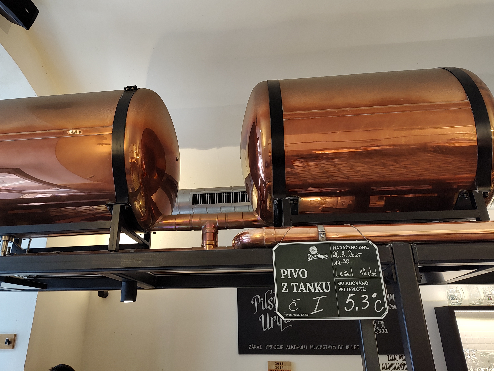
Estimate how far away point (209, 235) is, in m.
1.898
